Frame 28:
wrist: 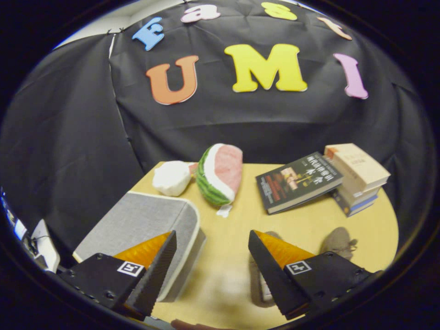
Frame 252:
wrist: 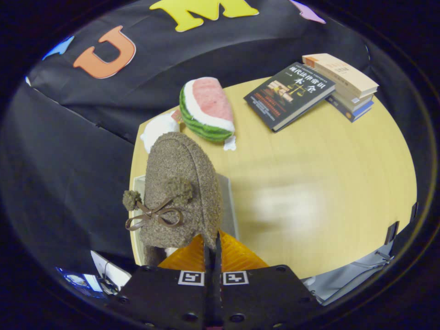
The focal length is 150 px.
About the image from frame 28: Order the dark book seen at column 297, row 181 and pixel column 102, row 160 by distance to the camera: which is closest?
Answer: the dark book seen at column 297, row 181
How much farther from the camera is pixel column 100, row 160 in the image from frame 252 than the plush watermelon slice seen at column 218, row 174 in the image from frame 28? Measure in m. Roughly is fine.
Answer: 0.26 meters
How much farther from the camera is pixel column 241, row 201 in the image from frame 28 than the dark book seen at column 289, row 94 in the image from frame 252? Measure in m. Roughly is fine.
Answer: 0.13 meters
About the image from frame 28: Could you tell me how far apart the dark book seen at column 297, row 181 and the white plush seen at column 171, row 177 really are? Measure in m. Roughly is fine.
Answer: 0.43 meters
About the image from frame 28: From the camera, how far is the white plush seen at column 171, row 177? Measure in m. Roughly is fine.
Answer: 0.51 meters
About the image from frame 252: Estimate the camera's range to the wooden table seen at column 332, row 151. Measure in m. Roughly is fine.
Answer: 0.32 meters
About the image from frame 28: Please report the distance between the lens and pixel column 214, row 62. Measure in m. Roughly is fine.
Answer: 0.55 meters
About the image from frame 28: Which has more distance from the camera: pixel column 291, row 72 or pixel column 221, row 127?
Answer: pixel column 221, row 127
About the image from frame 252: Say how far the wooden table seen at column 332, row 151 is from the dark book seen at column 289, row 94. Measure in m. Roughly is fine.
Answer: 0.23 meters
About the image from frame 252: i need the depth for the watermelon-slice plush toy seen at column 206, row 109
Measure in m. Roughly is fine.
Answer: 0.38 meters
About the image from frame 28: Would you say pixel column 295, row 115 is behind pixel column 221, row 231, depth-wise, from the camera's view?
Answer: yes
